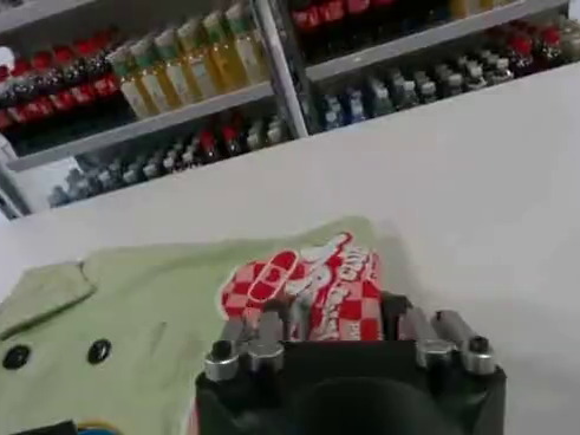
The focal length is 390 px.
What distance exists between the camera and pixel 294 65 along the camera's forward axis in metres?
1.094

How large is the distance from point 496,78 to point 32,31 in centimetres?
151.2

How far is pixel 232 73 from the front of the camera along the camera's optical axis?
115.8cm

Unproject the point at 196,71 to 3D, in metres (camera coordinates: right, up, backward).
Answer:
(-0.264, 0.417, -1.157)

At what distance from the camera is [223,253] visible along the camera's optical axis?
318mm

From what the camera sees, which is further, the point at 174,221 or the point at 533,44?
the point at 533,44

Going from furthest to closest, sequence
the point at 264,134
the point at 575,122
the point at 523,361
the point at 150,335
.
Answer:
1. the point at 264,134
2. the point at 575,122
3. the point at 150,335
4. the point at 523,361

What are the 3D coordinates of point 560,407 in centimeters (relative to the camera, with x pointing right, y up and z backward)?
(11.2, -7.9, -14.9)

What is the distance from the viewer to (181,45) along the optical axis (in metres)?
1.149

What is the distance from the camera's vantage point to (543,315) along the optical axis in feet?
0.607

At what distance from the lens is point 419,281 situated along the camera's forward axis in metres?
0.233

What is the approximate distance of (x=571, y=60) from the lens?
40.74 inches

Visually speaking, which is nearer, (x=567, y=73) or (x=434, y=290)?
(x=434, y=290)

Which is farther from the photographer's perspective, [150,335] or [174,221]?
[174,221]

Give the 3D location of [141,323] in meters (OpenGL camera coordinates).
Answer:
(-0.104, -0.075, -0.285)

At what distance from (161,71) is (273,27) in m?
0.381

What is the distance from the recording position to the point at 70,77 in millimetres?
1195

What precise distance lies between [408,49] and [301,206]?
0.903m

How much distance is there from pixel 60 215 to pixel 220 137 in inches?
32.06

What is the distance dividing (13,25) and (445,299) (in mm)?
1353

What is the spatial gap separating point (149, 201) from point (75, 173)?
1.221m

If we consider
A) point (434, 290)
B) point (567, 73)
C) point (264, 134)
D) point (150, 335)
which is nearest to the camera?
point (434, 290)

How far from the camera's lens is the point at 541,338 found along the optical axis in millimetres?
176
